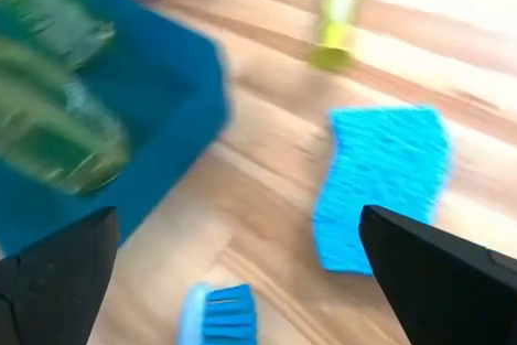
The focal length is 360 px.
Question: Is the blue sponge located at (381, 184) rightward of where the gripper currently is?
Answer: Yep.

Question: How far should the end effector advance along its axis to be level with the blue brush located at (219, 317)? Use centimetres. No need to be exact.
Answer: 6 cm.

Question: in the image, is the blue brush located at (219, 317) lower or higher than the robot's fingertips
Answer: Lower.

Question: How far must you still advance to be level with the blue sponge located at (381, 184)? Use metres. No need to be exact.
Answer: 0.10 m.

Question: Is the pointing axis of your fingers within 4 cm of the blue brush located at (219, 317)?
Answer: Nope.

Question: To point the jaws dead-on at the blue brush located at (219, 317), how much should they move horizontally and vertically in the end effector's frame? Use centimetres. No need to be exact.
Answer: 1 cm left, 10 cm down.

